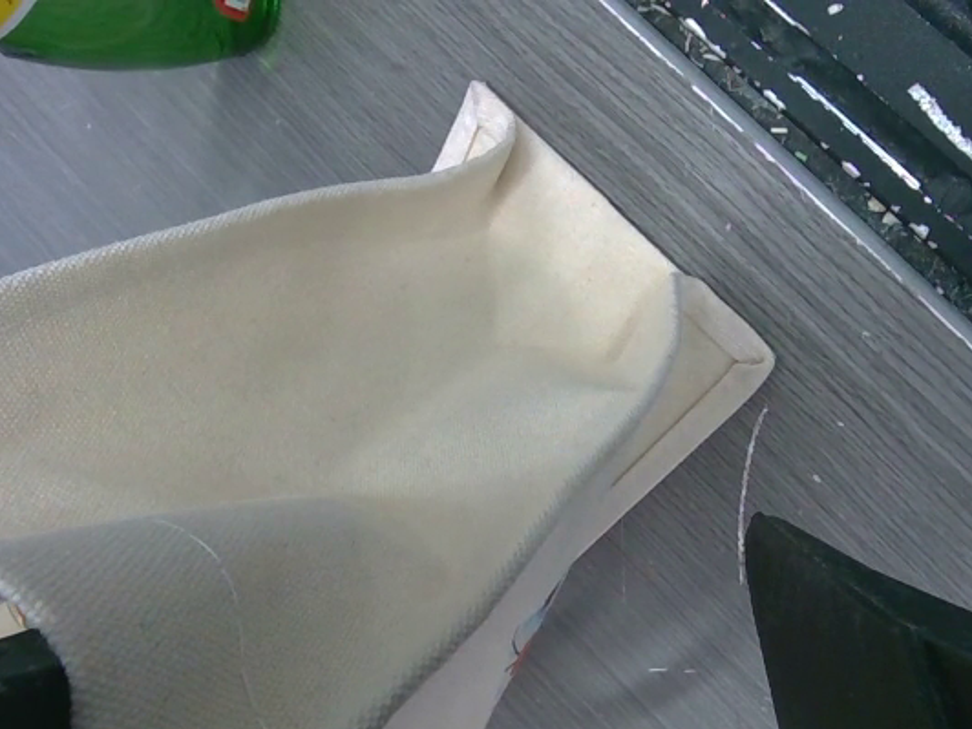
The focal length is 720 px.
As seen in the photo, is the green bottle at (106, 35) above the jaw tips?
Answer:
yes
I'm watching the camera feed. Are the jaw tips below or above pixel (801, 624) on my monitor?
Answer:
above
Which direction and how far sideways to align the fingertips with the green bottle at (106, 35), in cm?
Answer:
left by 15.7 cm
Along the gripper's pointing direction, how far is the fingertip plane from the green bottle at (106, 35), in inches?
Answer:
approximately 7.5 in
